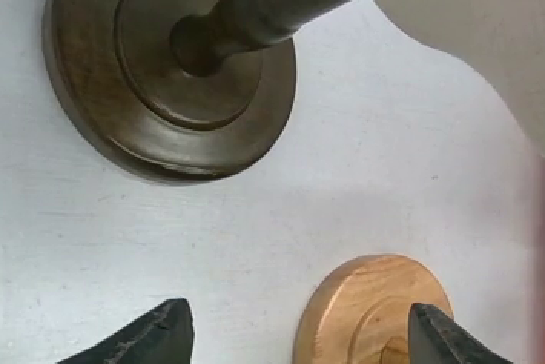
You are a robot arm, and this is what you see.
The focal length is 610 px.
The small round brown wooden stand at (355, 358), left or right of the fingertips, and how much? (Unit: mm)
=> Right 29 millimetres
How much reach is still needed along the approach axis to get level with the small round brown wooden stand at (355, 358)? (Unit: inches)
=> About 5.1 inches
